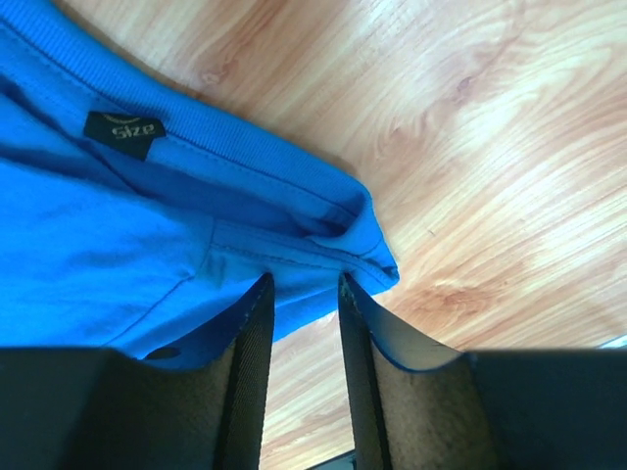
### If this photo were printed as a transparency, would the blue cloth near (124, 252) appear on the right or left when viewed face-up?
left

### Want the small dark tag near (129, 134) closer to the image centre? Push it from which side, right or left?
left

